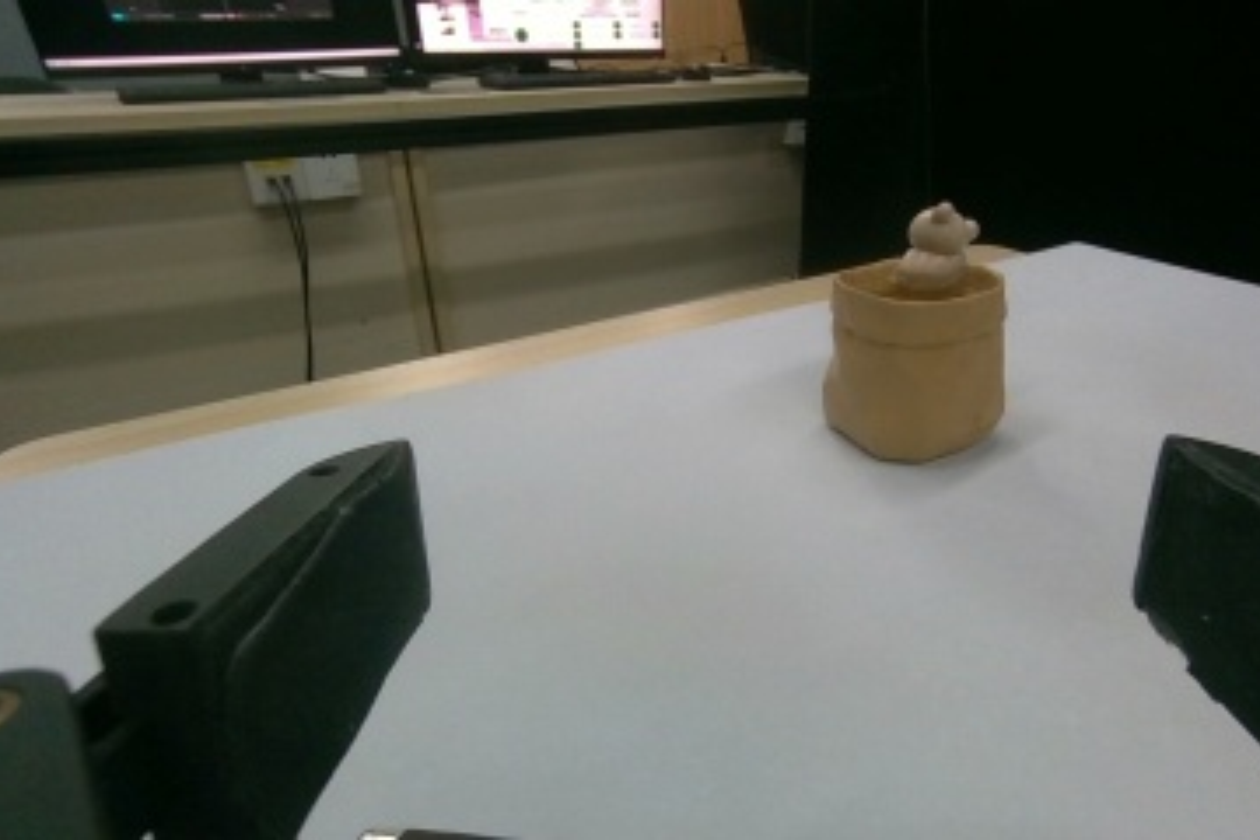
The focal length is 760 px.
### Find the distance between the cup and the camera.
Looks like 0.319 m.

### I'm wondering whether the cup is less wide than 0.1 m. True or false?
true

